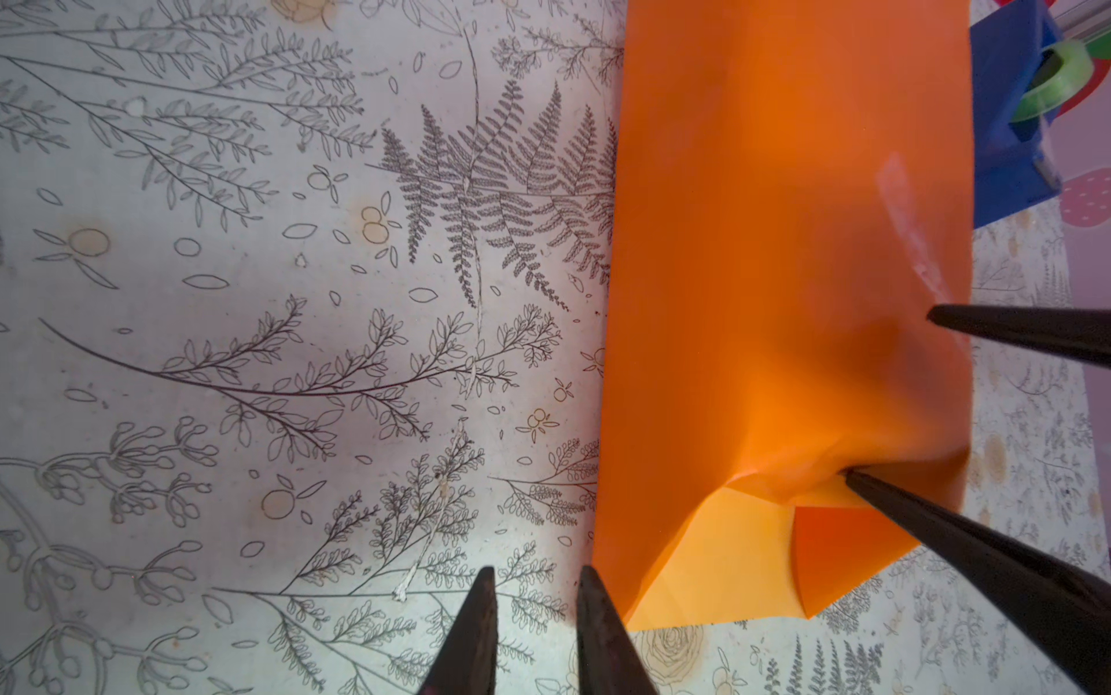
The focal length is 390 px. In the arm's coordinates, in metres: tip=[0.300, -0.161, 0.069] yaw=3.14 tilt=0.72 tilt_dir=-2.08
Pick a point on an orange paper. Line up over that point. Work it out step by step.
Orange paper: at (793, 237)
Going straight down, the gripper lands at: (471, 529)
Error right in the image ≈ 0.078 m
Error up in the image ≈ 0.090 m
Image right, in the arm's axes = (cos(yaw), sin(yaw)) = (cos(3.14), sin(3.14)) = (-1.000, 0.002)
Image up, in the arm's axes = (-sin(yaw), cos(yaw)) = (-0.002, -1.000)
Move = error right · image right + error up · image up = 0.078 · (-1.000, 0.002) + 0.090 · (-0.002, -1.000) = (-0.078, -0.090) m
Target = tip + move = (0.300, -0.161) + (-0.078, -0.090) = (0.222, -0.251) m
Distance to move = √((-0.078)² + (-0.090)²) = 0.119 m
Already lined up (within 0.02 m)? 0.119 ≥ 0.02, so no
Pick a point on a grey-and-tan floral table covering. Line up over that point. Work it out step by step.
Grey-and-tan floral table covering: at (306, 194)
Going straight down, the gripper lands at: (471, 529)
Error right in the image ≈ -0.063 m
Error up in the image ≈ 0.113 m
Image right, in the arm's axes = (cos(yaw), sin(yaw)) = (cos(3.14), sin(3.14)) = (-1.000, 0.002)
Image up, in the arm's axes = (-sin(yaw), cos(yaw)) = (-0.002, -1.000)
Move = error right · image right + error up · image up = -0.063 · (-1.000, 0.002) + 0.113 · (-0.002, -1.000) = (0.063, -0.113) m
Target = tip + move = (0.300, -0.161) + (0.063, -0.113) = (0.363, -0.274) m
Distance to move = √(0.063² + (-0.113)²) = 0.129 m
Already lined up (within 0.02 m)? 0.129 ≥ 0.02, so no
